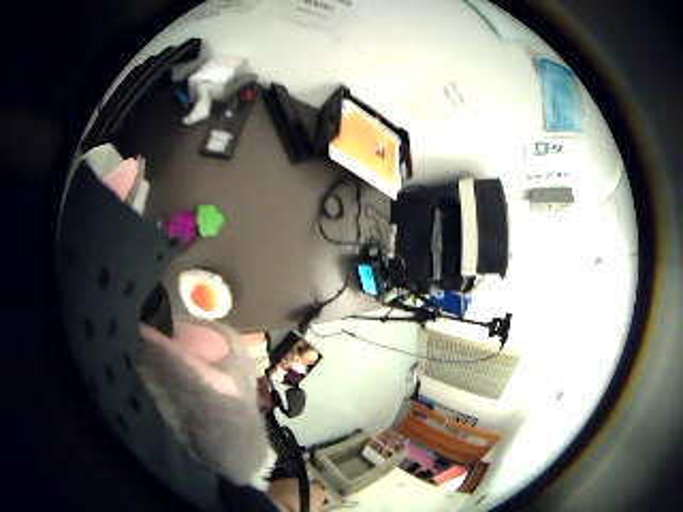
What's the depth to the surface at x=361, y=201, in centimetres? 58.2 centimetres
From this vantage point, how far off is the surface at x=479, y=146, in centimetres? 53.0 centimetres
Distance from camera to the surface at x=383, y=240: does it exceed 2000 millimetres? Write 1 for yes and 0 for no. 0
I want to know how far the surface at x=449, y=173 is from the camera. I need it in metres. 0.856 metres
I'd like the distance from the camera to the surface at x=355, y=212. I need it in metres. 0.563 metres
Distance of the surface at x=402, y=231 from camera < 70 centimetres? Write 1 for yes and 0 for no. 0
